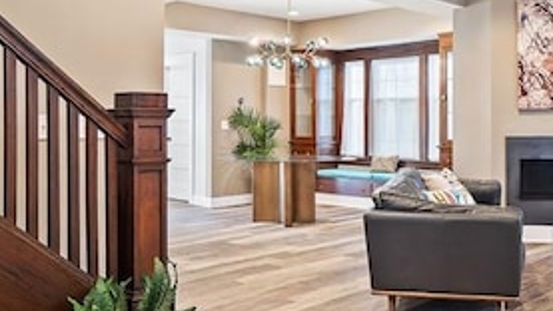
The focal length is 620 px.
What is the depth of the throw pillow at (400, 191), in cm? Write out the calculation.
Edges: (372, 196), (427, 196)
Actual size ≈ 36.5 cm
Size in pixels = 427 - 372 = 55 px
Depth = focal length * actual size / size in pixels = 620 * 36.5 / 55 = 411.5 cm
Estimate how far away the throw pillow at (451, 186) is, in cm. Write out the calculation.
Edges: (421, 171), (475, 204)
Actual size ≈ 48.8 cm
Size in pixels = sqrt((475 - 421)^2 + (204 - 171)^2) = 63 px
Depth = focal length * actual size / size in pixels = 620 * 48.8 / 63 = 480.3 cm
